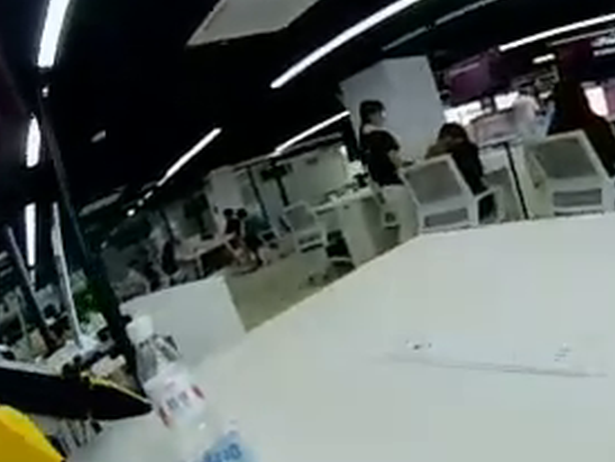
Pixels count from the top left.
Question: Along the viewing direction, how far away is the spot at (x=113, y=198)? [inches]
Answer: 228.2

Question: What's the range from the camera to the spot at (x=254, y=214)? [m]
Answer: 5.783

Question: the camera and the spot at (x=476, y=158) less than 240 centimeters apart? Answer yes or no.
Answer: no

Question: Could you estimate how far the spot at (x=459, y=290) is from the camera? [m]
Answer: 0.709

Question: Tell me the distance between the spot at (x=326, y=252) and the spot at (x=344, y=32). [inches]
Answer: 92.4

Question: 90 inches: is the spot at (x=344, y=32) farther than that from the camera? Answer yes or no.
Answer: yes

